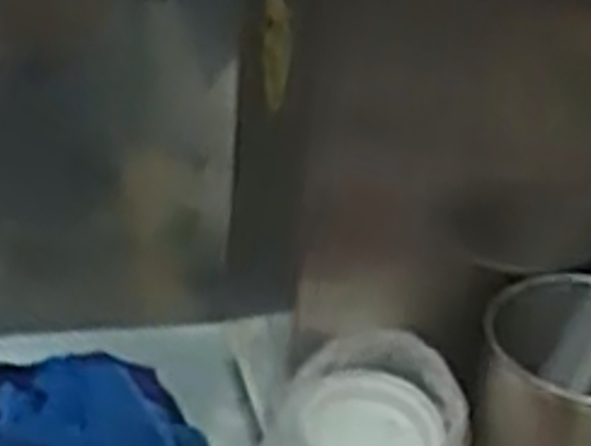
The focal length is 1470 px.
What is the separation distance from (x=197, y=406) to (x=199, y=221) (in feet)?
1.199

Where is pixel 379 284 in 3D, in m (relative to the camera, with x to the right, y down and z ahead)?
(0.056, 0.041, 0.985)

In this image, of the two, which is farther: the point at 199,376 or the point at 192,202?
the point at 192,202

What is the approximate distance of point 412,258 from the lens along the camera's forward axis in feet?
3.161

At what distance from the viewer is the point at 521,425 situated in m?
0.908

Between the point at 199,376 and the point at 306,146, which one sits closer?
the point at 306,146

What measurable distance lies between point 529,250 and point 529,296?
0.104ft

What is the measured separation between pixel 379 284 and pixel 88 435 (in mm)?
214

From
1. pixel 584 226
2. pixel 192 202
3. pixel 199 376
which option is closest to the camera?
pixel 584 226

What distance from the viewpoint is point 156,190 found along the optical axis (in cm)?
155.0

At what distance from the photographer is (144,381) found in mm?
1028

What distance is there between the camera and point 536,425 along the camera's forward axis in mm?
910

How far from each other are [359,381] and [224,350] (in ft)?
0.629

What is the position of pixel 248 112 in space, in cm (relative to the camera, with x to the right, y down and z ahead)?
(-3.2, -7.4, 98.4)

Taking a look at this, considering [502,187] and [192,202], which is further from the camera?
[192,202]

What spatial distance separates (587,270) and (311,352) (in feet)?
0.590

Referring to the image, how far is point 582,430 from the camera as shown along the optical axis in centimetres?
91.1

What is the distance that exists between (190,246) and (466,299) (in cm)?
52.0

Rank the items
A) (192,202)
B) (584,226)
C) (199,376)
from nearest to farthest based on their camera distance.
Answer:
(584,226)
(199,376)
(192,202)

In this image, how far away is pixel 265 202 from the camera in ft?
3.331

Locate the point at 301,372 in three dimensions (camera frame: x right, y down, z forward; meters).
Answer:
(0.004, 0.090, 0.899)

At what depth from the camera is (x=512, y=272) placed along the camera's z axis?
3.029ft

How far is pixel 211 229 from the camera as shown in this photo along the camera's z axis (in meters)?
1.391
